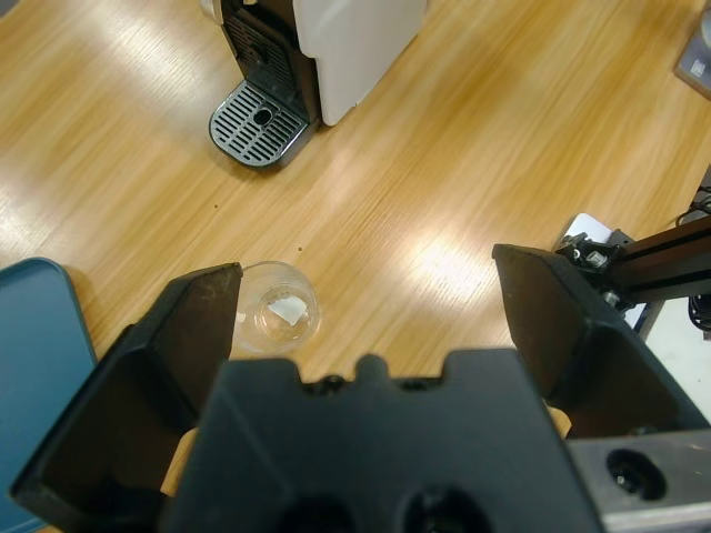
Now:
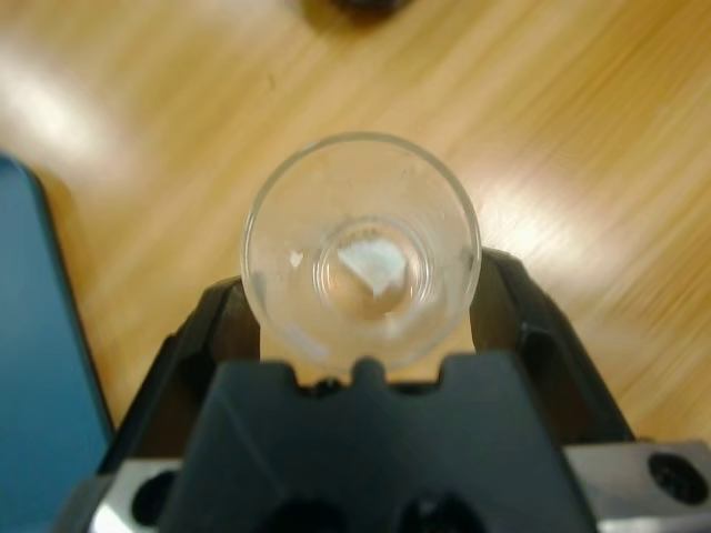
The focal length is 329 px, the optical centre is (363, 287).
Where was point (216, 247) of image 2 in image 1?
hidden
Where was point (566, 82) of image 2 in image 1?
[377, 194]
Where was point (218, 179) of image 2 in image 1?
[187, 263]
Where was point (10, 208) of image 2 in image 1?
[46, 294]
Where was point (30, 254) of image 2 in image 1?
[61, 322]
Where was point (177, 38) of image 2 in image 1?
[158, 187]
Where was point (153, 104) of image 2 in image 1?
[145, 225]
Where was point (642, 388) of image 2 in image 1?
[446, 351]
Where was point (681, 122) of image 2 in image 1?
[440, 207]
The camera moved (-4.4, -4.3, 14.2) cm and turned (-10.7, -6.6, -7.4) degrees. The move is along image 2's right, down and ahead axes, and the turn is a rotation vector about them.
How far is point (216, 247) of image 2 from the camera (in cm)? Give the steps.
Same point in image 1: hidden, so can't triangulate
Estimated depth ≈ 19.9 cm
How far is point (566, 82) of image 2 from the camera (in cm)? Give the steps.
Same point in image 1: (377, 194)
Lens distortion: small
Without the rotation = (377, 194) rotated by (10.7, 6.6, 7.4) degrees = (435, 127)
Parallax in x = 435 - 566 = -131 px
Pixels from centre = 435 - 363 = 72 px
Depth = (focal length * move right - pixels from centre * move ahead) / parallax = (329 * (-4.4) - 72 * 14.2) / (-131) = (-1447.6 - 1022.4) / (-131) = -2470 / (-131) = 18.9 cm
